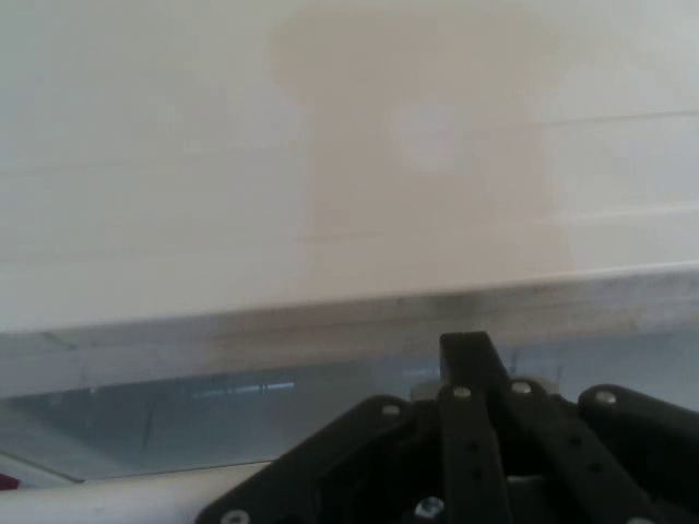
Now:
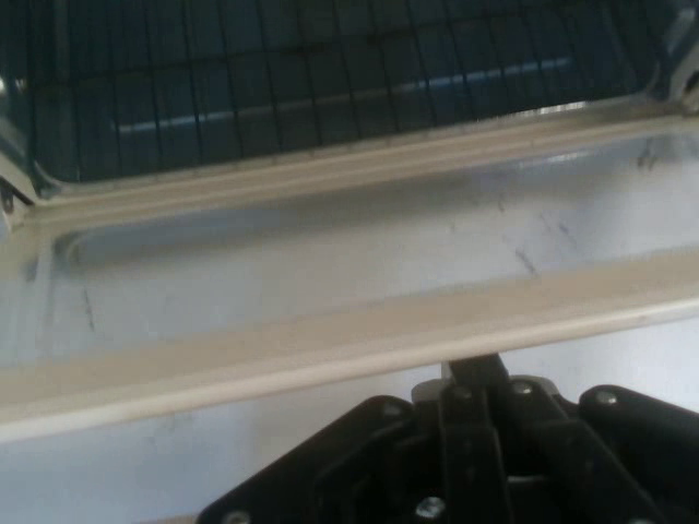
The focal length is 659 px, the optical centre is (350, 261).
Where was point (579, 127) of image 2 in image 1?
hidden
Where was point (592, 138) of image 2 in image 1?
hidden
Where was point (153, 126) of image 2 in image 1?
[222, 392]
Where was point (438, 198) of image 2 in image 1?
hidden
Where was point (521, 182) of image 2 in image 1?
hidden
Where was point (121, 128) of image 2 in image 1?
[194, 392]
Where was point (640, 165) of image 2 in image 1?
hidden
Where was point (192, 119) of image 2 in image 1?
[258, 387]
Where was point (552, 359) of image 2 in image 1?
out of view
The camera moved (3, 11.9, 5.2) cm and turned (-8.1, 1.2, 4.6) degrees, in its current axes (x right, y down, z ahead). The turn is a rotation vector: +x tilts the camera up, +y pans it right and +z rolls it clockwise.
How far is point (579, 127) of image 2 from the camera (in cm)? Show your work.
Same point in image 1: hidden, so can't triangulate
Depth ≈ 41.0 cm
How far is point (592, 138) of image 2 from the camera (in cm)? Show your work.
Same point in image 1: hidden, so can't triangulate
Depth ≈ 41.7 cm
